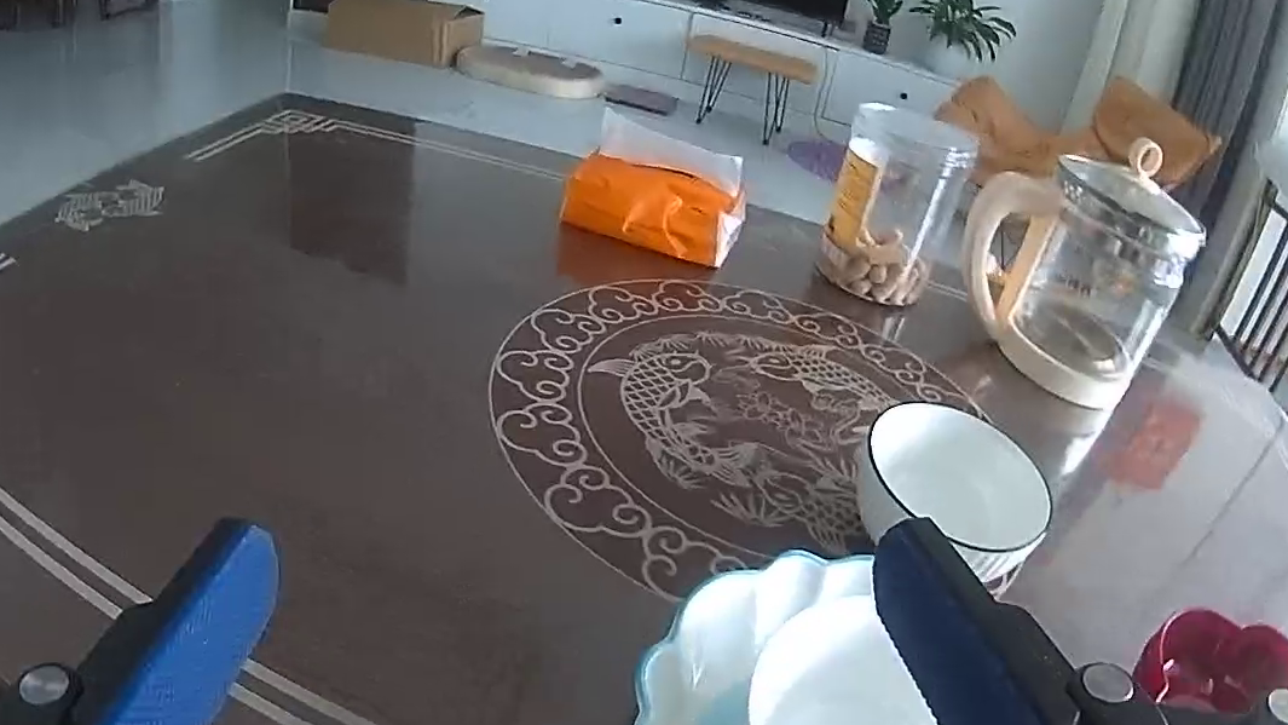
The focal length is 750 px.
If the gripper were lined up over the orange tissue pack but meant to reach the kettle, which way should it shift in the image, right or left? Answer: Right.
Which way could the orange tissue pack slide in the image and risk hitting the kettle, left or right? Answer: Right.
